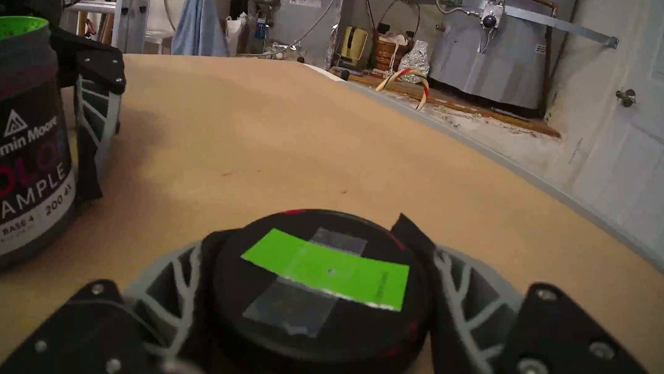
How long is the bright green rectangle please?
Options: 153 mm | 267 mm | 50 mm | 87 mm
50 mm

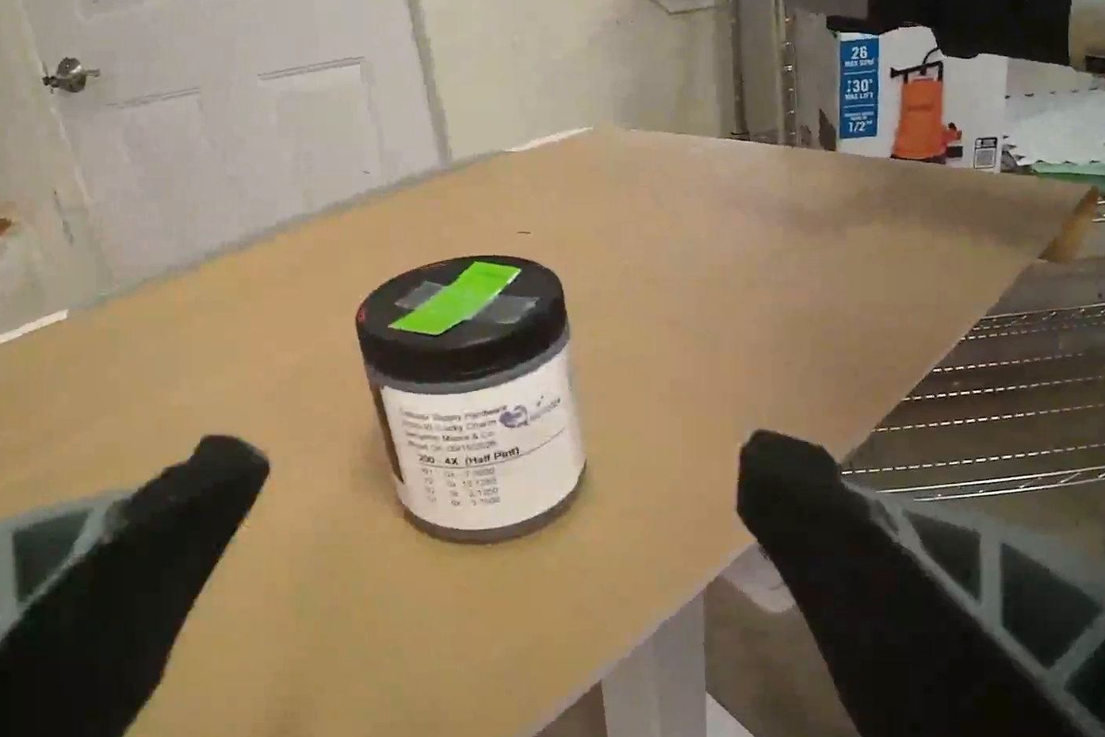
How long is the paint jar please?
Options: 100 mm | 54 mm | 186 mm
100 mm

